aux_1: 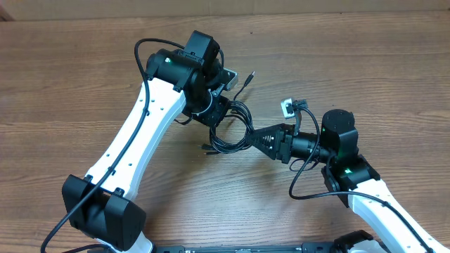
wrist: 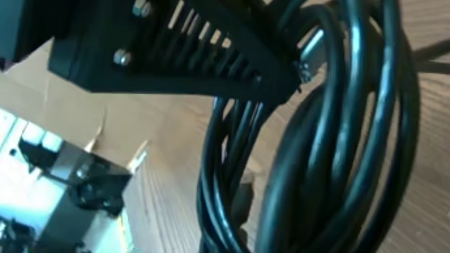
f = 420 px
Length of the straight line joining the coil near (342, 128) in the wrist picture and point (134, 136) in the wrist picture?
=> 0.879 metres
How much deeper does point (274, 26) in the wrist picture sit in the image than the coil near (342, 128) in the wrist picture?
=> 0.045 metres
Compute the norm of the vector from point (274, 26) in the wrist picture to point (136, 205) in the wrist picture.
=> 0.734 metres
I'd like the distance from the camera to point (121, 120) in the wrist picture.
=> 0.930 metres
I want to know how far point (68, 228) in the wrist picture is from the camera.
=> 4.421 metres
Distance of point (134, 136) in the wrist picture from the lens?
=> 0.952 metres
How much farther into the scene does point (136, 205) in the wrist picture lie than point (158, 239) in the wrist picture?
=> 0.163 metres
